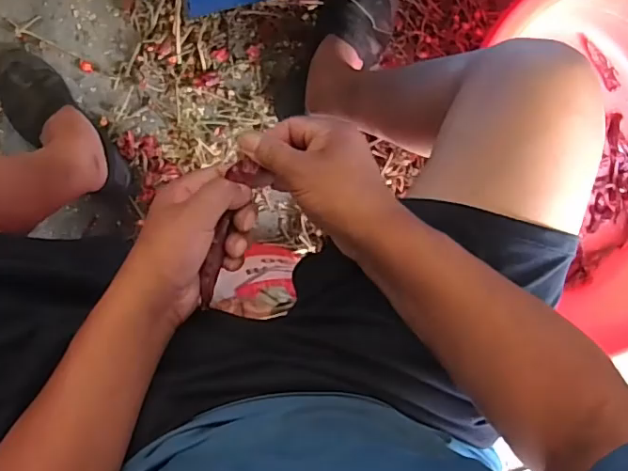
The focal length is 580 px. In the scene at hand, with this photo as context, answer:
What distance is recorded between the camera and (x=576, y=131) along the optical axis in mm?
424

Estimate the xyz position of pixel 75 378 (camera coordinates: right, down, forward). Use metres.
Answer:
(-0.158, 0.093, 0.352)

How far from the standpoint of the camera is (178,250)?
1.292 ft

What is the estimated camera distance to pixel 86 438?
1.116 ft

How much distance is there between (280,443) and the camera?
34.9 centimetres

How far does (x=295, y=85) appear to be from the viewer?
2.862 feet

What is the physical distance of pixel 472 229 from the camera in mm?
452

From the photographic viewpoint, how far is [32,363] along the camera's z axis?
15.64 inches

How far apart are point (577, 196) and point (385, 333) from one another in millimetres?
197

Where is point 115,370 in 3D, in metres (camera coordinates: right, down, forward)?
(-0.134, 0.090, 0.367)

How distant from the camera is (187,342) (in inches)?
17.36

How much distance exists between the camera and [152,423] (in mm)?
389

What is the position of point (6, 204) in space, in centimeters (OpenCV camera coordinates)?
(-27.5, -3.6, 47.0)
